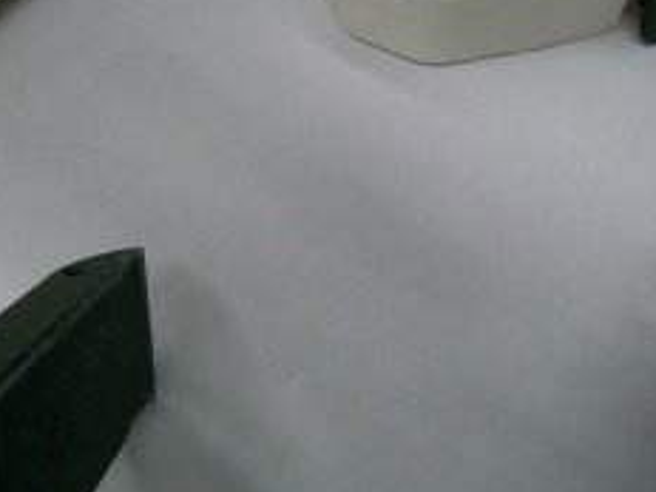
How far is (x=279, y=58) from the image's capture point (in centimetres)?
12.9

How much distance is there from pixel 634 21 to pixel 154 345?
0.12 m

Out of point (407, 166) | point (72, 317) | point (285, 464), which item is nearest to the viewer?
point (72, 317)

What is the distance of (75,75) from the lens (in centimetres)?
13.0

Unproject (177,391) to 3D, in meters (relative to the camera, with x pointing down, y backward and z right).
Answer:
(0.023, -0.100, -0.024)

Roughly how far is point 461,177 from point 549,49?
1.47 inches

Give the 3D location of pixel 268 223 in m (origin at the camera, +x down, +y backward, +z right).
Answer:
(-0.004, -0.112, -0.011)

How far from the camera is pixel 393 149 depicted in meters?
0.12

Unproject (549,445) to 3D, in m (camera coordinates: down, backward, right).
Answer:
(0.030, -0.093, 0.034)

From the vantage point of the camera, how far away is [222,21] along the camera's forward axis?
0.13m

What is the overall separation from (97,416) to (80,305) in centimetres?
1.4

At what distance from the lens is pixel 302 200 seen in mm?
114

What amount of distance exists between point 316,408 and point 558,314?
0.04m

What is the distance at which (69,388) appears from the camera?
0.07 metres

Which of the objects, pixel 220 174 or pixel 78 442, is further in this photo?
pixel 220 174

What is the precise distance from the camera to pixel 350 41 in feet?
0.43

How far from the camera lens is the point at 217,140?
121 mm

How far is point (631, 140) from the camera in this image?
11.5 centimetres

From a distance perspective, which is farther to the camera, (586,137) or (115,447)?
(586,137)

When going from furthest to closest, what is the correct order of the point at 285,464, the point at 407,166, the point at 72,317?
1. the point at 407,166
2. the point at 285,464
3. the point at 72,317

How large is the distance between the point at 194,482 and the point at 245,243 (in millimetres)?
40

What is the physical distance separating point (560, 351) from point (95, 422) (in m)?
0.07

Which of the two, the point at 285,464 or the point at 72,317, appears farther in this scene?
the point at 285,464
